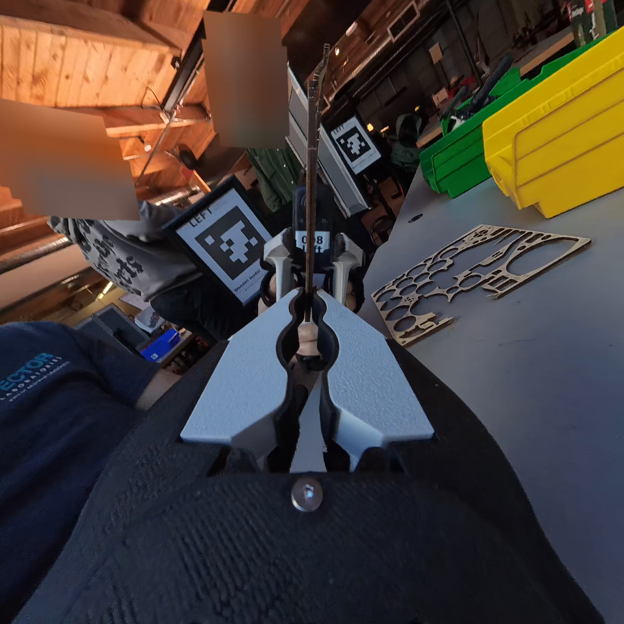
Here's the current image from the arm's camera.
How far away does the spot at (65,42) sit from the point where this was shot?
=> It's 2.547 metres away.
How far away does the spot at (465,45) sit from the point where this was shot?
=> It's 1.567 metres away.
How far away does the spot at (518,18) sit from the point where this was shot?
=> It's 4.525 metres away.
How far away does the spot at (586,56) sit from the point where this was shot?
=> It's 0.329 metres away.
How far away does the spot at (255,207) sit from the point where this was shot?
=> It's 0.758 metres away.
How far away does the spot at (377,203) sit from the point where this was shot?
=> It's 4.835 metres away.
